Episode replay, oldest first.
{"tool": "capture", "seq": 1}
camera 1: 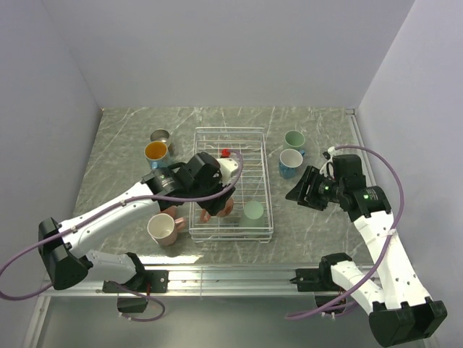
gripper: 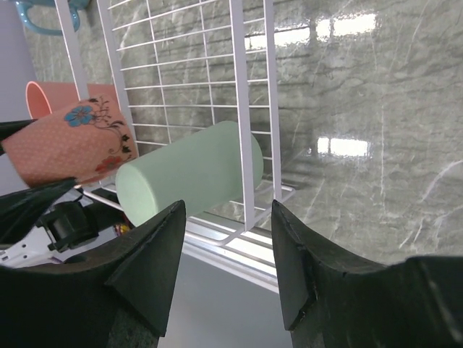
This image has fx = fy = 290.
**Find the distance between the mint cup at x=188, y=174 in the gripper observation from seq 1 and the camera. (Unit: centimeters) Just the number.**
24.0

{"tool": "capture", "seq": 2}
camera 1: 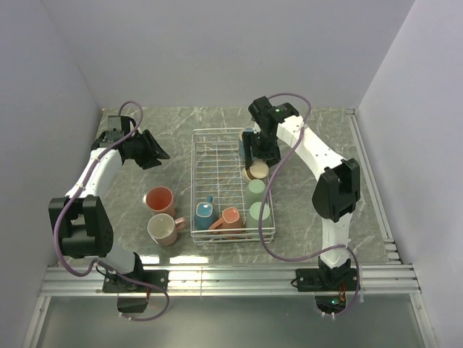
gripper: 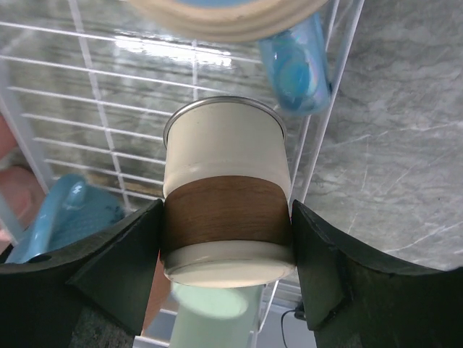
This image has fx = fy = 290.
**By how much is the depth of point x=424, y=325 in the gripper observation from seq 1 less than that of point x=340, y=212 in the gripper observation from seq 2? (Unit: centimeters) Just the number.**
29.0

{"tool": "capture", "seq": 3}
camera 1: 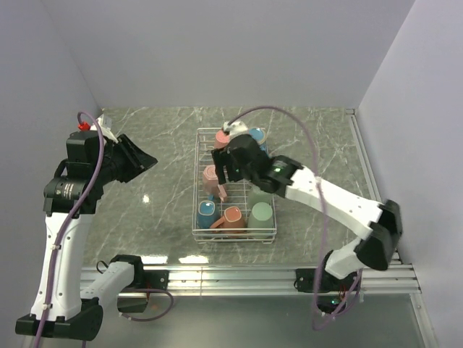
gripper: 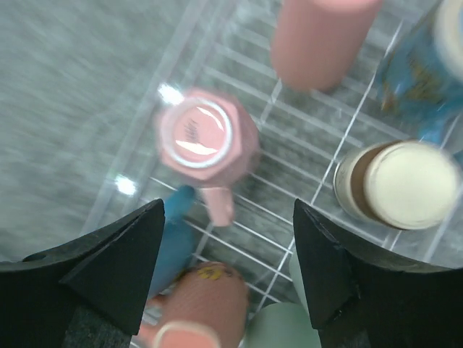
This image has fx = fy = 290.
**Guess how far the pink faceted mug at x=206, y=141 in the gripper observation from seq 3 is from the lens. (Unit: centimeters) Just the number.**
19.5

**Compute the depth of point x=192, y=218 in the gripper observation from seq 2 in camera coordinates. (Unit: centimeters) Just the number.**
12.0

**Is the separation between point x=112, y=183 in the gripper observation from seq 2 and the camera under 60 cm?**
yep

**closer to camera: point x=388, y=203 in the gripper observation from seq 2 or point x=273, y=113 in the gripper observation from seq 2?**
point x=273, y=113 in the gripper observation from seq 2

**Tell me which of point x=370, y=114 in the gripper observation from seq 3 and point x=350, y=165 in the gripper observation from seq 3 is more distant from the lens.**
point x=370, y=114 in the gripper observation from seq 3

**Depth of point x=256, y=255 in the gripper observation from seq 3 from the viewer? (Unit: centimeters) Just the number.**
34.5

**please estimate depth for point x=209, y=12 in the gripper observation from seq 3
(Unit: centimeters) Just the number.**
35.7

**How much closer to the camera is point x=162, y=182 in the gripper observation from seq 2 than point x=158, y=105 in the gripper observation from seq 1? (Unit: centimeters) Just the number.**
9.5

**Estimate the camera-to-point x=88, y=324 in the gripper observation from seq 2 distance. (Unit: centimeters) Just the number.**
7.4

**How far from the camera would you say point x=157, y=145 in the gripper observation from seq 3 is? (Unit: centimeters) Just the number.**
36.0

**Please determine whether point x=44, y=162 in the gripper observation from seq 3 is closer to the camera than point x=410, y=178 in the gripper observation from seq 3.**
nope

